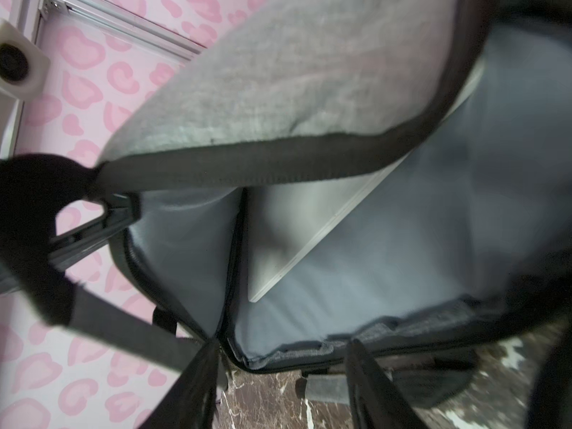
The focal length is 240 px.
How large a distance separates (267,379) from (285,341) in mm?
158

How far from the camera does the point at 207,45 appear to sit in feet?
1.708

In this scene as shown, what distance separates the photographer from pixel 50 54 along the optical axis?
41.9cm

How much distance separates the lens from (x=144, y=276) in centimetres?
14.4

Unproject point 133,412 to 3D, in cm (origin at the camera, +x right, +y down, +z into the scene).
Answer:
(-30.6, 37.0, 47.1)

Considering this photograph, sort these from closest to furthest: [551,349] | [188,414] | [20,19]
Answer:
[188,414], [551,349], [20,19]

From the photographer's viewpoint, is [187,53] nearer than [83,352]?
No

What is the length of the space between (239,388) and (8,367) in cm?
38.5

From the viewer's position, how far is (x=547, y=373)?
0.116 m

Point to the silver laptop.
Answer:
(296, 230)

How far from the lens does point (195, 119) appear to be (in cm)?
8.5

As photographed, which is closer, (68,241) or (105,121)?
(68,241)

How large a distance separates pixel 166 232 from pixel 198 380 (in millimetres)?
102

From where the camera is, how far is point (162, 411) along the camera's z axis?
0.198ft

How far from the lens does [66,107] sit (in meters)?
0.429

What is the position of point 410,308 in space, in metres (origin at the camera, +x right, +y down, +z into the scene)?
(0.073, 0.052, 0.143)

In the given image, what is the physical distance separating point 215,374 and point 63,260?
9.7 centimetres

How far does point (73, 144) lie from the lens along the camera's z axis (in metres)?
0.434
